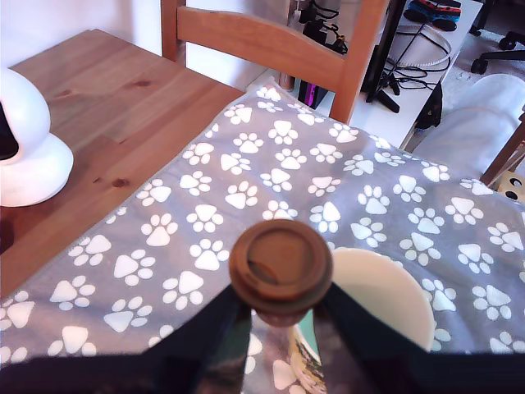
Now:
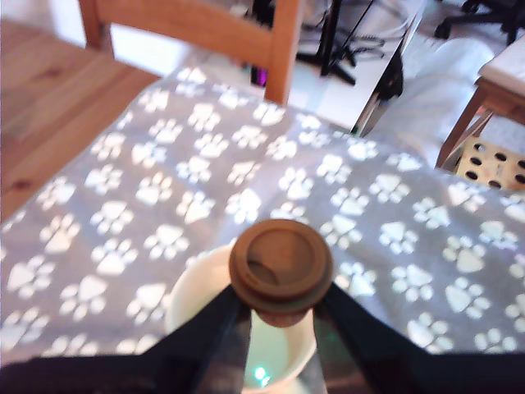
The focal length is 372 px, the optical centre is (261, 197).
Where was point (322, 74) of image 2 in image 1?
[368, 100]
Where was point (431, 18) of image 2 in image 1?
[468, 53]
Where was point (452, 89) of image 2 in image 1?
[491, 122]
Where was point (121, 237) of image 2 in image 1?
[214, 237]
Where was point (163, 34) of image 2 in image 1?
[237, 55]
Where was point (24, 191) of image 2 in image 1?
[124, 189]
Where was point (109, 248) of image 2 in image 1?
[204, 246]
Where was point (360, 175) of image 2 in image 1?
[434, 196]
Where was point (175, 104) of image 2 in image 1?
[258, 119]
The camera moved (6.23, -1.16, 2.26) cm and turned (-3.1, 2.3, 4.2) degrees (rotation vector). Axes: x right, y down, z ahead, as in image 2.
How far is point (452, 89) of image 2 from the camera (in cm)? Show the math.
Match in image 1: (491, 122)
Lens distortion: small
Corrected for the turn = (491, 122) rotated by (3.1, -2.3, -4.2) degrees = (467, 87)
Shift in x = 467 - 452 = 15 px
Pixels from centre = 467 - 261 = 206 px
Depth = (focal length * move right - pixels from centre * move ahead) / shift = (372 * 6.23 - 206 * 2.26) / 15 = (2317.56 - 465.56) / 15 = 1852 / 15 = 123.5 cm
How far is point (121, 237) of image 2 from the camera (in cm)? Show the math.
Match in image 1: (214, 237)
Lens distortion: small
Corrected for the turn = (214, 237) rotated by (3.1, -2.3, -4.2) degrees = (201, 221)
Shift in x = 201 - 121 = 80 px
Pixels from centre = 201 - 261 = -60 px
Depth = (focal length * move right - pixels from centre * move ahead) / shift = (372 * 6.23 - (-60) * 2.26) / 80 = (2317.56 - (-135.6)) / 80 = 2453.16 / 80 = 30.7 cm
